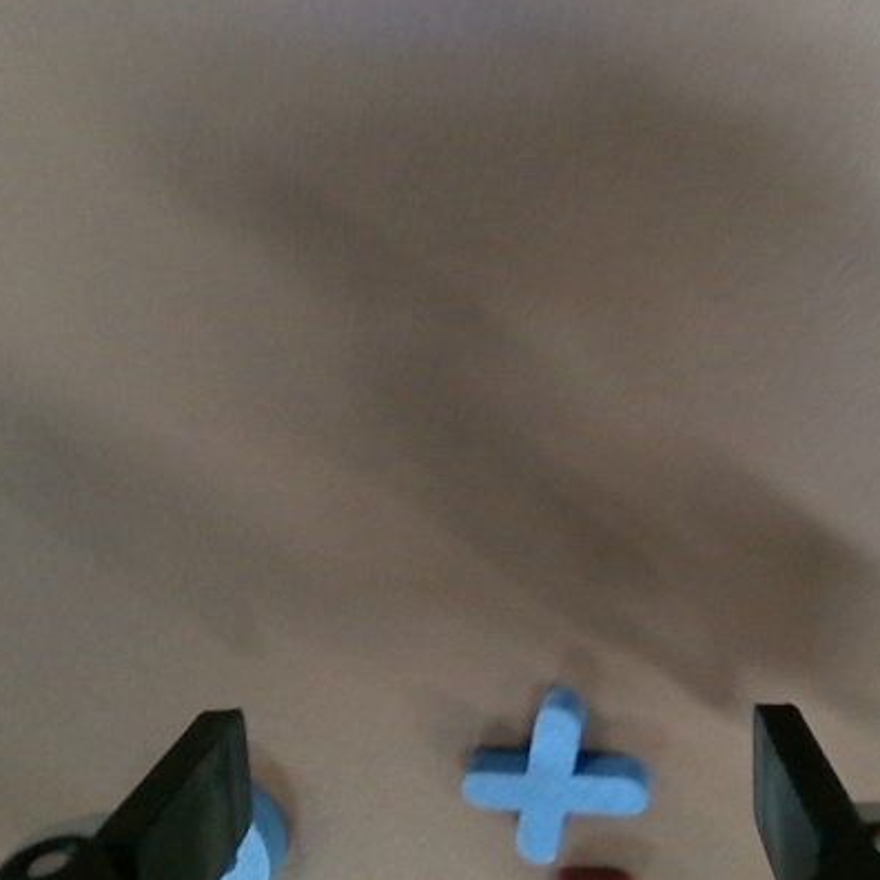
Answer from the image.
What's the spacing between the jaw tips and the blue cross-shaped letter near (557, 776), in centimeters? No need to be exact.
2 cm
